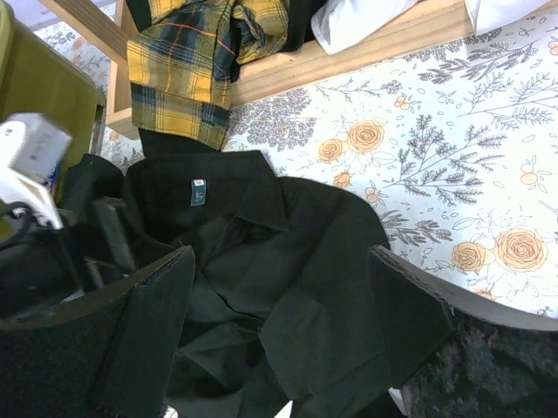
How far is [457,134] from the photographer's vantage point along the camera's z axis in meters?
0.34

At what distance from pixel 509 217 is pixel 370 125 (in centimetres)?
16.2

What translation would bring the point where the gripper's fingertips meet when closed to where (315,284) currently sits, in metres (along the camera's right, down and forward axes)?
(0.028, 0.040, 0.133)

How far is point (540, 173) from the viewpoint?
0.986 feet

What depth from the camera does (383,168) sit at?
0.36m

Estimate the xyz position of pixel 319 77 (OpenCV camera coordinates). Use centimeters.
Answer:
(4.5, -16.1, 40.4)

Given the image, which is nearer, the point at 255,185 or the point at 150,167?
the point at 255,185

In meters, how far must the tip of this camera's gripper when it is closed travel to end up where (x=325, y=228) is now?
0.16

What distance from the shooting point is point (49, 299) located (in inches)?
9.17

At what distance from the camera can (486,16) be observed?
275 millimetres

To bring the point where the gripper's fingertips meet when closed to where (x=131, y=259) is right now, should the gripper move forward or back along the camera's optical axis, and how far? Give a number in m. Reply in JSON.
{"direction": "forward", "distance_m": 0.090}

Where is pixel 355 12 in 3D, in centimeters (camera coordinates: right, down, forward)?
(7.1, -19.4, 32.6)

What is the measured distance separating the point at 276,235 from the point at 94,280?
15.1 cm

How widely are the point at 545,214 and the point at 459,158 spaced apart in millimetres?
87

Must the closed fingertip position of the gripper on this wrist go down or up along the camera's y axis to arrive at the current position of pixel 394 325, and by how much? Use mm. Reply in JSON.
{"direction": "down", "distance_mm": 20}

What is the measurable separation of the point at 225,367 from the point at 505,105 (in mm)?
367

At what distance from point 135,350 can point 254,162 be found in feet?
1.01

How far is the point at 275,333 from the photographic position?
0.947 feet

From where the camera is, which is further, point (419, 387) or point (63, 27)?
point (63, 27)

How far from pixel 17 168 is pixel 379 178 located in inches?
11.94

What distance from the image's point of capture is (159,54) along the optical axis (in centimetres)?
36.9

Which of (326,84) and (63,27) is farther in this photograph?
(63,27)

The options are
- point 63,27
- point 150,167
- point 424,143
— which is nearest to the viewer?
point 424,143

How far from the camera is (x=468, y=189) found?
0.32 m

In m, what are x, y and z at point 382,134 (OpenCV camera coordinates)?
(0.108, -0.084, 0.366)

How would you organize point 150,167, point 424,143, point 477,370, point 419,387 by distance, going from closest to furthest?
point 477,370 < point 419,387 < point 424,143 < point 150,167

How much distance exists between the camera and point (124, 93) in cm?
48.9
